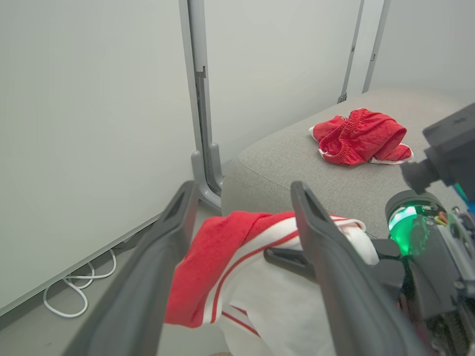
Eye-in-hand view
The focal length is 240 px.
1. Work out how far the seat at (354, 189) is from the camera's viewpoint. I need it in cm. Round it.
44 centimeters
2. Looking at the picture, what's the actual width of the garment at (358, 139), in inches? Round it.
4 inches
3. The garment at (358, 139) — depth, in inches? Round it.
19 inches
